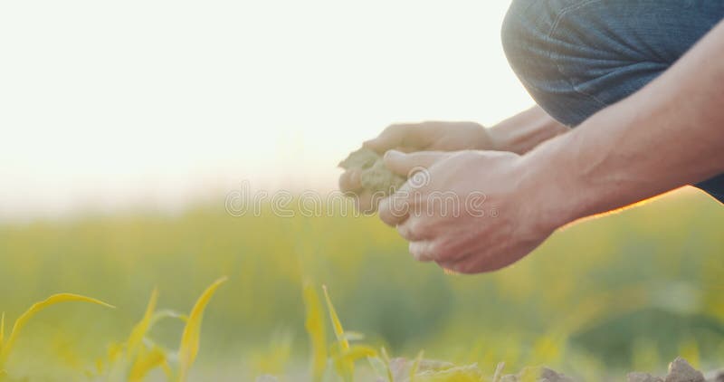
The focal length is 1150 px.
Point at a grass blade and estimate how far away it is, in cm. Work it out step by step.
Pixel: (141, 329)
Edge pixels: (128, 361), (157, 290)
Apparent size = √((157 − 128)² + (361 − 290)²) = 77 px
Real size ≈ 5.4 cm
Depth = focal length × real size / apparent size = 1150 × 5.4 / 77 = 80.6 cm
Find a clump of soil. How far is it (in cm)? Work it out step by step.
Pixel: (373, 172)
Edge pixels: (349, 155), (396, 189)
Apparent size = √((396 − 349)² + (189 − 155)²) = 58 px
Real size ≈ 5.5 cm
Depth = focal length × real size / apparent size = 1150 × 5.5 / 58 = 109.1 cm
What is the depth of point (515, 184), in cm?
88.0
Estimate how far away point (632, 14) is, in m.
0.917
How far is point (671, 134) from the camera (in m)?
0.786
